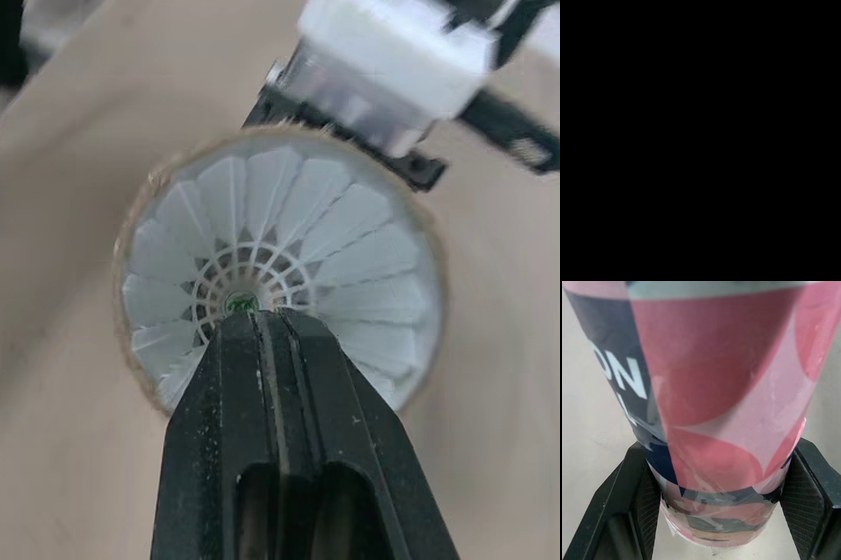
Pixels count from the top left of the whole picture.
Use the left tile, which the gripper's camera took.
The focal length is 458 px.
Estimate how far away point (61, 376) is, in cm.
19.5
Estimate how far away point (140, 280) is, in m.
0.108
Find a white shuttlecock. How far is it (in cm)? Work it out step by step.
Pixel: (341, 244)
Edges: (112, 271), (444, 265)
Span in pixels = sqrt((444 - 112)^2 + (271 - 265)^2) = 332 px
True span ≈ 7.6 cm
Distance from the camera = focal length * true span / span in pixels = 458 * 7.6 / 332 = 10.5 cm
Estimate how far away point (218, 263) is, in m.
0.115
